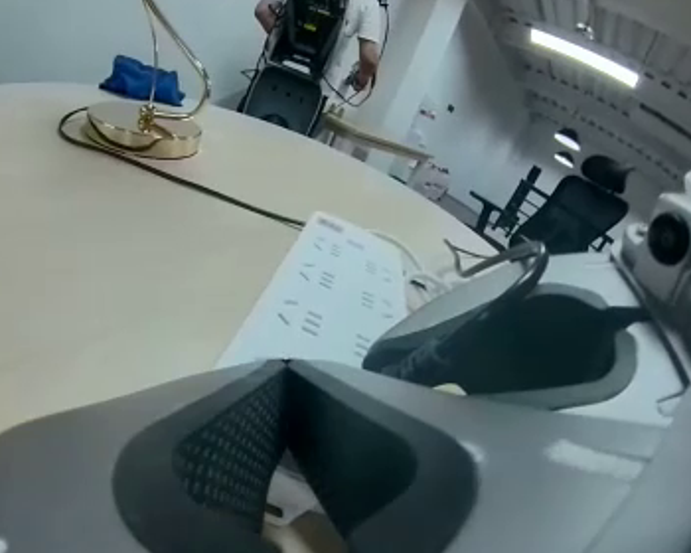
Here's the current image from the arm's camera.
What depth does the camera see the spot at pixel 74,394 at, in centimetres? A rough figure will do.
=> About 9 centimetres.
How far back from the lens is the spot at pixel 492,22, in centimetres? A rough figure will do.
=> About 272 centimetres.
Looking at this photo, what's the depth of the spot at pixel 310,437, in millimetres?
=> About 101 millimetres.
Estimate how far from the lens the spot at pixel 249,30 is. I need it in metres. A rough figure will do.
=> About 1.25 metres.
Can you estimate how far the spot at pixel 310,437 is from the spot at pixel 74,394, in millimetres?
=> About 94 millimetres.
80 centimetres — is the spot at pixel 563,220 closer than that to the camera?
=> No.
